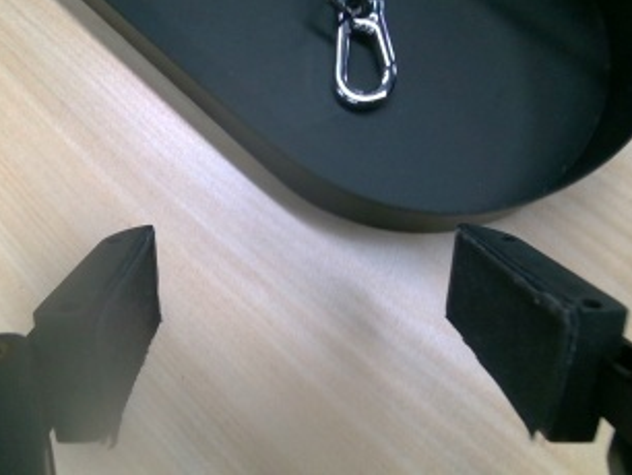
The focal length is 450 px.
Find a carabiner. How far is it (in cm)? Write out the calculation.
Pixel: (362, 5)
Opposite edges: (337, 45), (391, 45)
Size in the image = 391 − 337 = 54 px
Real size ≈ 2.0 cm
Distance from the camera = focal length × real size / size in the image = 450 × 2.0 / 54 = 16.7 cm
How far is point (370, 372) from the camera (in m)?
0.15
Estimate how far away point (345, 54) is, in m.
0.17
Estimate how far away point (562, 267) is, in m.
0.08
